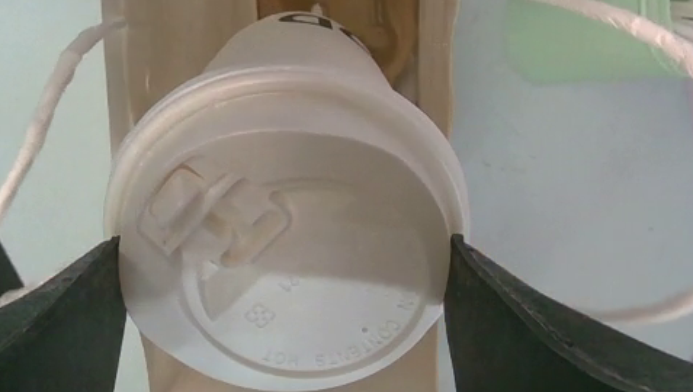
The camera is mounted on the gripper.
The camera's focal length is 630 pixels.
If you stretched a string from the takeout coffee at pixel (x=288, y=228) straight to the point at (x=648, y=138), how long would it be in m? Answer: roughly 0.67 metres
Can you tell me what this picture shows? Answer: It shows a close view from above of a white disposable cup with a plastic lid between two dark gripper jaws, with a beige holder beneath it and pale twisted cords on either side.
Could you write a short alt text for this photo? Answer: A dark two-jawed gripper holds a white lidded cup above a beige tray-like holder.
What distance separates the point at (x=195, y=222) from the point at (x=150, y=217) in m? Answer: About 0.01 metres apart.
please estimate depth for the takeout coffee at pixel (x=288, y=228)
(in m) Answer: Looks like 0.14 metres.
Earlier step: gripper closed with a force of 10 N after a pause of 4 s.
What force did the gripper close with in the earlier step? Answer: The gripper closed with a force of 10 N.
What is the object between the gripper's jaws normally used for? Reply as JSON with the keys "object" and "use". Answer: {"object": "disposable cup with a lid", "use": "holding a hot drink to take away"}
